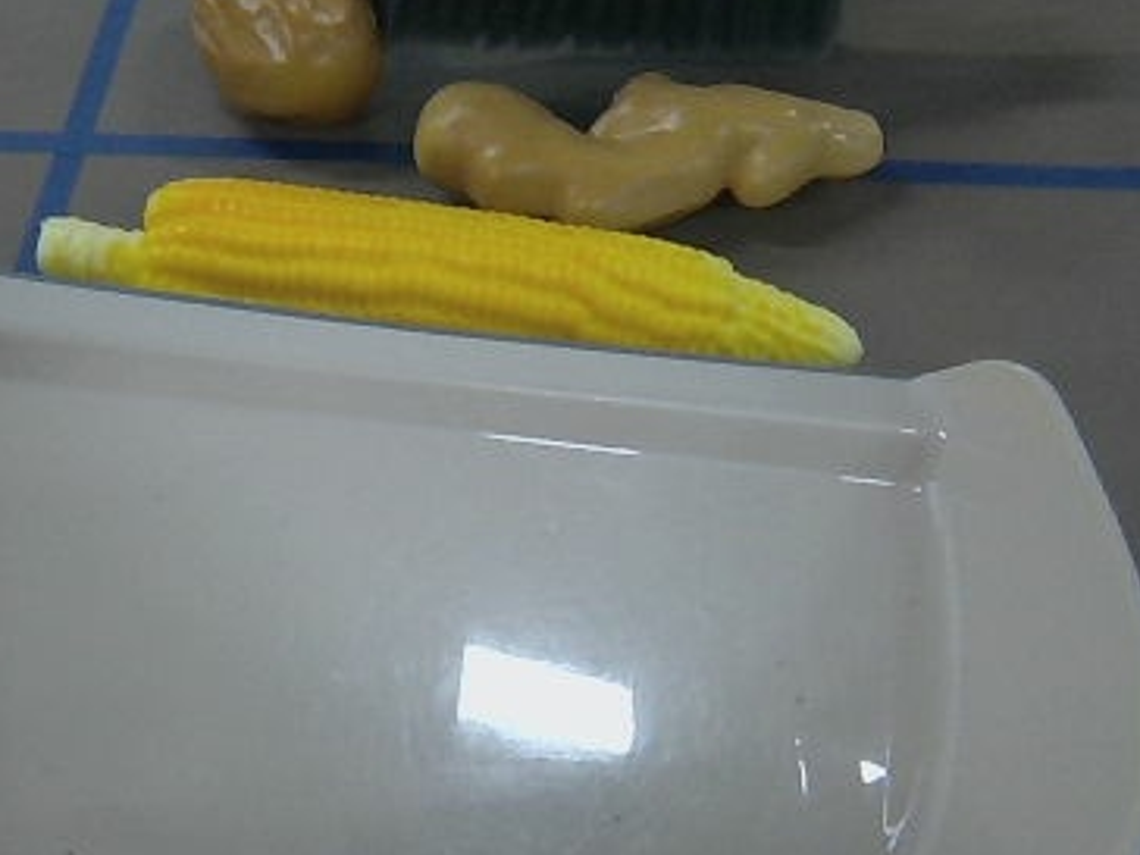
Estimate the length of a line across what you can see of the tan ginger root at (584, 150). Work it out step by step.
Real size: about 13.3 cm
Endpoints: (414, 150), (881, 150)
Apparent size = 881 - 414 = 467 px
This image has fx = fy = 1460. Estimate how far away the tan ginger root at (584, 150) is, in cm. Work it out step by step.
Distance = focal length * real size / apparent size = 1460 * 13.3 / 467 = 41.6 cm
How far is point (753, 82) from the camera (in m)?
0.459
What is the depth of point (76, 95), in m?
0.470
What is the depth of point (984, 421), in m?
0.266
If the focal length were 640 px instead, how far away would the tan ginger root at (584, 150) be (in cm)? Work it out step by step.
Distance = focal length * real size / apparent size = 640 * 13.3 / 467 = 18.2 cm
